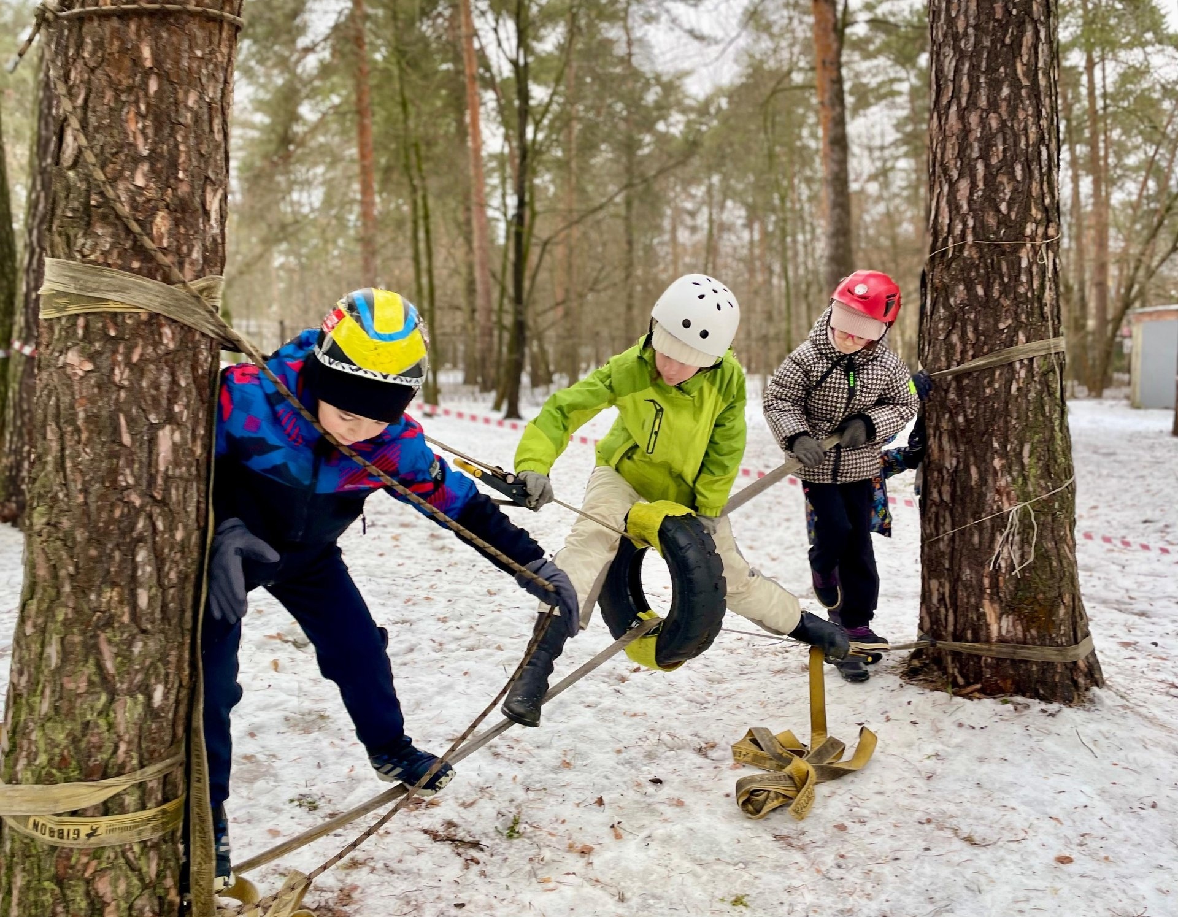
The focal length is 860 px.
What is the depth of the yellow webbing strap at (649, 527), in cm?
283.8
